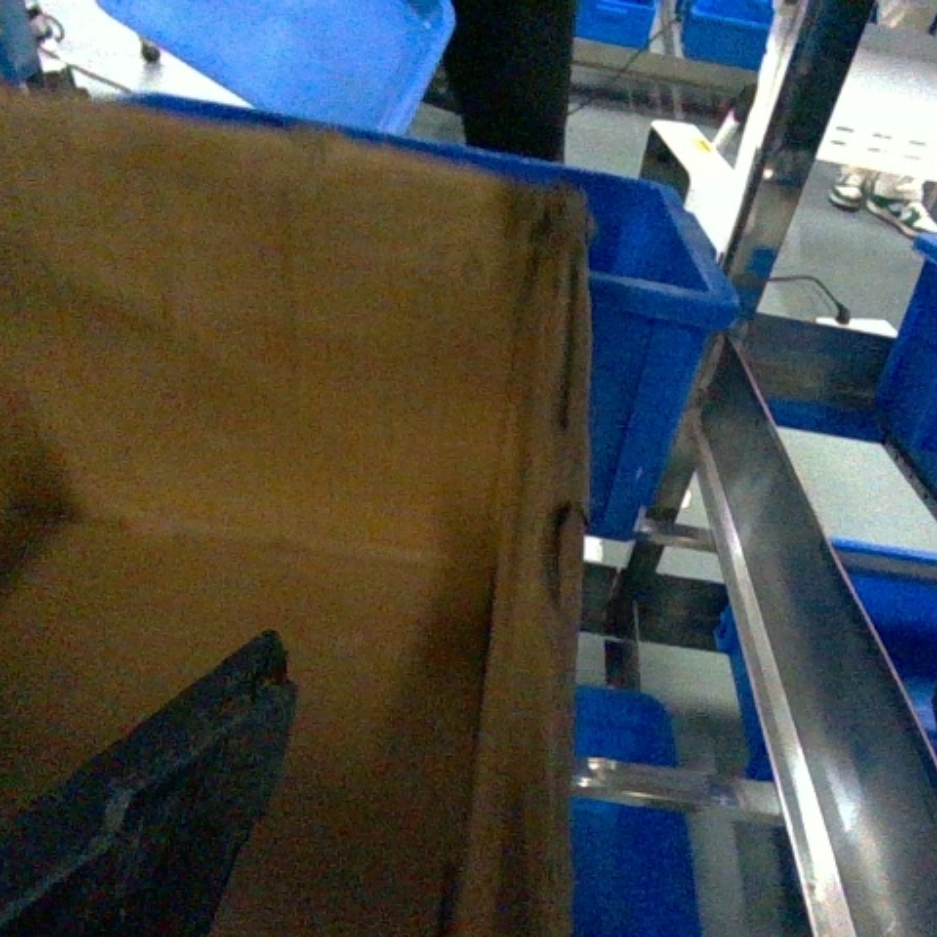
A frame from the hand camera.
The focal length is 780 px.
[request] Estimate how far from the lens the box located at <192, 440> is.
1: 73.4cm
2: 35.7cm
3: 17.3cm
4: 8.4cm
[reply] 2
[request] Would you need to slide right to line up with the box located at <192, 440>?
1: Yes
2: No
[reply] 2
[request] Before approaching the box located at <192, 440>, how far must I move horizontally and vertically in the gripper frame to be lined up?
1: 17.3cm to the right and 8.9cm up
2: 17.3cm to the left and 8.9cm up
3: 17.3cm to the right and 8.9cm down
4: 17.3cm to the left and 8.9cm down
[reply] 4
